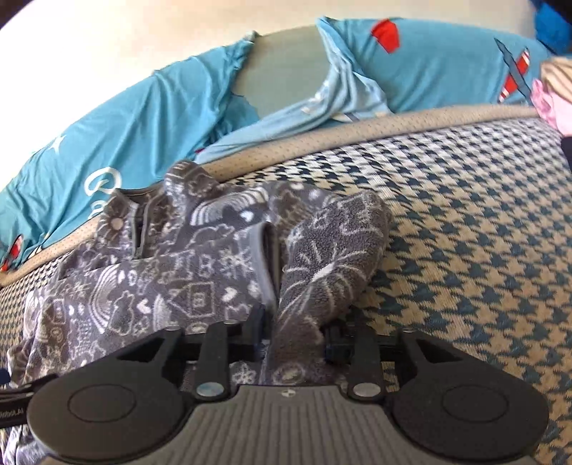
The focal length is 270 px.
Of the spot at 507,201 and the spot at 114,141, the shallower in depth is the spot at 507,201.
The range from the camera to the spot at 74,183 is 31.8 cm.
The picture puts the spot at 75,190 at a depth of 32.7 cm.
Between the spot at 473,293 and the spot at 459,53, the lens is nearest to the spot at 473,293.
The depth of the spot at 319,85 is 30.3 cm.
